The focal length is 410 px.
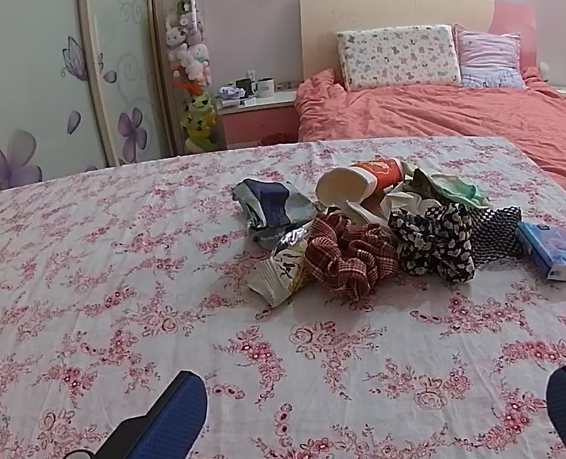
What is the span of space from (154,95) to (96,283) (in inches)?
85.06

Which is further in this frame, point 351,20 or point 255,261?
point 351,20

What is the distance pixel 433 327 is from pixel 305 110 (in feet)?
5.532

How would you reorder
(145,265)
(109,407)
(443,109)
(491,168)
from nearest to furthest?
1. (109,407)
2. (145,265)
3. (491,168)
4. (443,109)

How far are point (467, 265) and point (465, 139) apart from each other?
0.391 m

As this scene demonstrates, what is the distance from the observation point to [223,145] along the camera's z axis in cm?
239.6

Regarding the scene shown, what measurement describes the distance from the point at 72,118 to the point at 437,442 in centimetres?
166.9

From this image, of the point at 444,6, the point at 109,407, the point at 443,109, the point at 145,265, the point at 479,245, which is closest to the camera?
the point at 109,407

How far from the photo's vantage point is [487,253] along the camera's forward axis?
347 mm

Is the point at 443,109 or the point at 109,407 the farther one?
the point at 443,109

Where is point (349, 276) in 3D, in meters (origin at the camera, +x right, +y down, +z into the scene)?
(0.049, 0.035, 0.298)

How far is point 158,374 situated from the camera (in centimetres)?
28.2

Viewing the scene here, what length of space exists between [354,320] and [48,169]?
137.7 centimetres

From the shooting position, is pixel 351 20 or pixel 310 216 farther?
pixel 351 20

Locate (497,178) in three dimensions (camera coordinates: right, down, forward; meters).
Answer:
(0.281, -0.072, 0.488)

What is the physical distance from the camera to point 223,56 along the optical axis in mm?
2333

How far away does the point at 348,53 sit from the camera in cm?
206.4

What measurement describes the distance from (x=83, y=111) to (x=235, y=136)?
2.988 ft

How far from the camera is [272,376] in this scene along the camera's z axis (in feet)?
0.882

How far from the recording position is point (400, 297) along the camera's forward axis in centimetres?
31.9

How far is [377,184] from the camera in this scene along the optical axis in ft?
1.346

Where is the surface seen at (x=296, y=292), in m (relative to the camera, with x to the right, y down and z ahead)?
(0.011, 0.053, 0.342)

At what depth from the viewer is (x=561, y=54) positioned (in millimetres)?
2178
